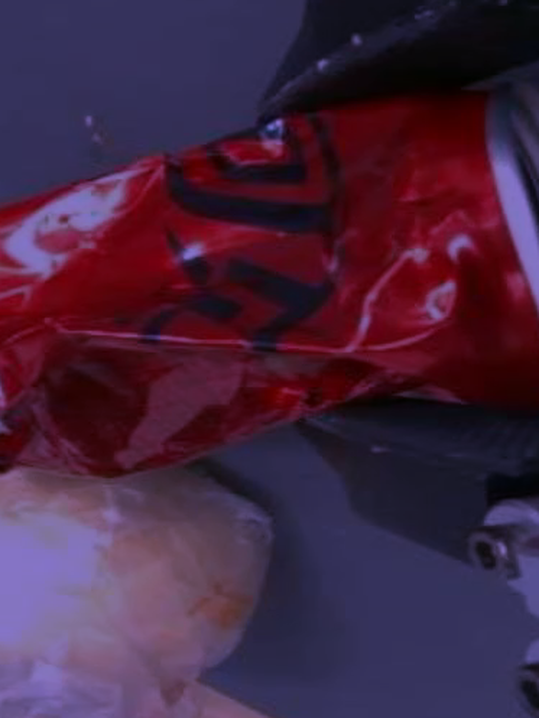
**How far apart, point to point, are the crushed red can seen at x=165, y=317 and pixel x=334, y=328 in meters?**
0.019 meters

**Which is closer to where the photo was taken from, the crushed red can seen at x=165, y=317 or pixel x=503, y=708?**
The crushed red can seen at x=165, y=317

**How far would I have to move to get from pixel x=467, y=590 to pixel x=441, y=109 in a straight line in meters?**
0.133 meters

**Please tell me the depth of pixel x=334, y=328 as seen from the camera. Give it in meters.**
0.096 meters

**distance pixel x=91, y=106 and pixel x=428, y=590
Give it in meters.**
0.138 meters

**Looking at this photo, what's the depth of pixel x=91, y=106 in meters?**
0.148 meters

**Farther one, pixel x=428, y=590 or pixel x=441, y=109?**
Pixel x=428, y=590

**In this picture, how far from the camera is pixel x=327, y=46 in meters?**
0.094 meters

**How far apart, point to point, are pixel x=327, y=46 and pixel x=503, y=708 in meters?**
0.187 meters

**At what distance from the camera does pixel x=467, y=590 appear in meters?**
0.186 meters

